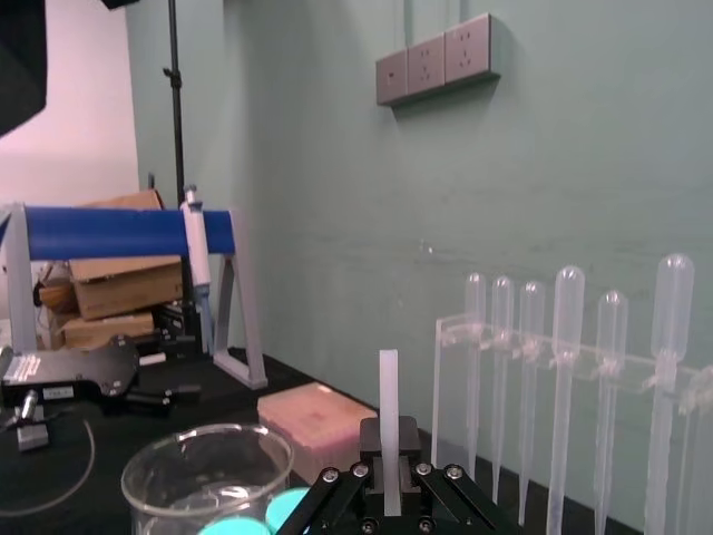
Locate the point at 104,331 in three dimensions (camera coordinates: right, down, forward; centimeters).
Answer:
(-94.0, 20.9, 159.5)

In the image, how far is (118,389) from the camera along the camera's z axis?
0.36m

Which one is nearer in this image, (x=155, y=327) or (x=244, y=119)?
(x=244, y=119)

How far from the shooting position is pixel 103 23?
89.10 inches

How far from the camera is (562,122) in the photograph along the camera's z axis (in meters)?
0.64

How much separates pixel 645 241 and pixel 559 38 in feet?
1.03

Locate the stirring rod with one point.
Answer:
[388,412]

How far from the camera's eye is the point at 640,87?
55.8cm

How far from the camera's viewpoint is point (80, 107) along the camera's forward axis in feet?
7.35

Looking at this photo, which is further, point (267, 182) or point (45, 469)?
point (267, 182)

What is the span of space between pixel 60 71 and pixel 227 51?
1328mm

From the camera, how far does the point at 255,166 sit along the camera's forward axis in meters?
1.36

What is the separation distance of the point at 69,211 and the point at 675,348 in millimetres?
627

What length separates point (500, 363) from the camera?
0.948ft

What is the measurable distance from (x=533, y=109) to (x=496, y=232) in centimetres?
19.8

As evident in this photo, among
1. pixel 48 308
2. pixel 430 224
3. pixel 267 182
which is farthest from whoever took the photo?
pixel 48 308

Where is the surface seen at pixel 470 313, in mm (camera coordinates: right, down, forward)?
(76, 27, 305)

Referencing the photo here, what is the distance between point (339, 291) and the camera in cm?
109.0
